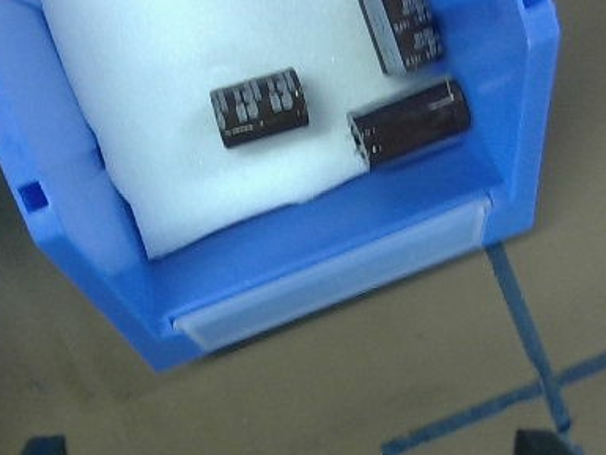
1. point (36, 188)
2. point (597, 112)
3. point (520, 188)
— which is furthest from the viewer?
point (597, 112)

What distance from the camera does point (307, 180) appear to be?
1.217 ft

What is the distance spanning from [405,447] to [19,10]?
315 millimetres

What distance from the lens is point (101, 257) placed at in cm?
30.3

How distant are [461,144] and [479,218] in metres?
0.04

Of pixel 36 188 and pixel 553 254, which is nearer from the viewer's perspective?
pixel 36 188

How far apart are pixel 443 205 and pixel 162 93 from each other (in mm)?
146

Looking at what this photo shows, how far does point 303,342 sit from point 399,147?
0.421 ft

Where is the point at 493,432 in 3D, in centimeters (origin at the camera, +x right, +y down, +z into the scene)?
(10.9, 11.7, 43.8)

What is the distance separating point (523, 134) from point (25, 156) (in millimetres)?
205

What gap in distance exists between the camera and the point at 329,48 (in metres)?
0.36

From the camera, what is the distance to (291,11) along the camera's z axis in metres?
0.36

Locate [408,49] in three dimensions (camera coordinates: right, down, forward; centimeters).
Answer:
(4.9, -8.4, 34.5)

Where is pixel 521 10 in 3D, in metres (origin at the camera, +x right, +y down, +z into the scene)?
(0.079, -0.079, 0.269)

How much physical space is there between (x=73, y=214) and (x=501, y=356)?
0.26 metres

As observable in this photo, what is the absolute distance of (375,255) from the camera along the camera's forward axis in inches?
13.94

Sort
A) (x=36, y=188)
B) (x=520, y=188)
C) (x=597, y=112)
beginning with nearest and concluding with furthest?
(x=36, y=188), (x=520, y=188), (x=597, y=112)

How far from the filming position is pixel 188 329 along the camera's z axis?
13.55 inches

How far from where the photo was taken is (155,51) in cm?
35.3

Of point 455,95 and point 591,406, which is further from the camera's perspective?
point 591,406

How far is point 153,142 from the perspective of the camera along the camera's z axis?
0.36 m

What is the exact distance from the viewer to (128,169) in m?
0.36

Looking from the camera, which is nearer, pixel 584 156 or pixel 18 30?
pixel 18 30
